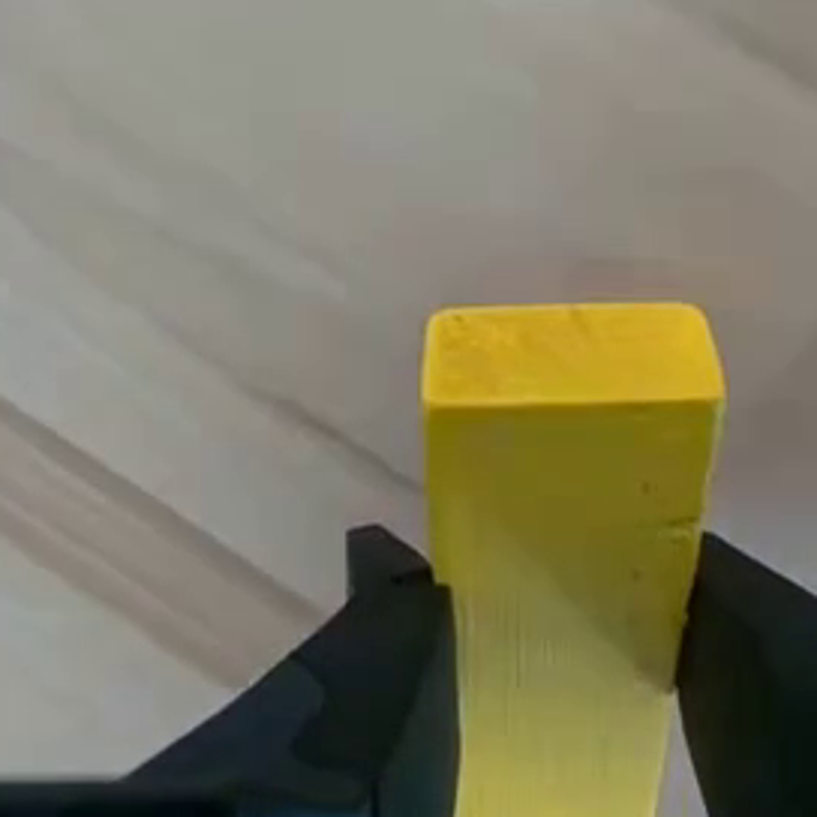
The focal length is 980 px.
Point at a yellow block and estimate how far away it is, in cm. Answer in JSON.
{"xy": [572, 391], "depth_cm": 7.8}
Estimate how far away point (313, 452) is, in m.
0.143
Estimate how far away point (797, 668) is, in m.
0.070
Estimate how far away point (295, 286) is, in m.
0.133
